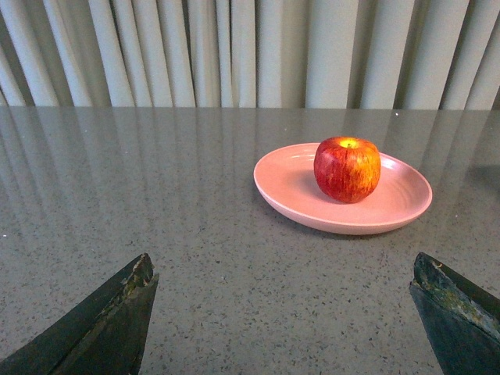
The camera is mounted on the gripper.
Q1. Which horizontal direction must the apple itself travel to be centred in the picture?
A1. left

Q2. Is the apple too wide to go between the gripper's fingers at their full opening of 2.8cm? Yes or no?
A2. Yes

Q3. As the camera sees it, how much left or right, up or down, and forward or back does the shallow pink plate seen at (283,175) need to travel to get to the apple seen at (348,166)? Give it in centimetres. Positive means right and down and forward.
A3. (+5.5, -0.5, -8.5)

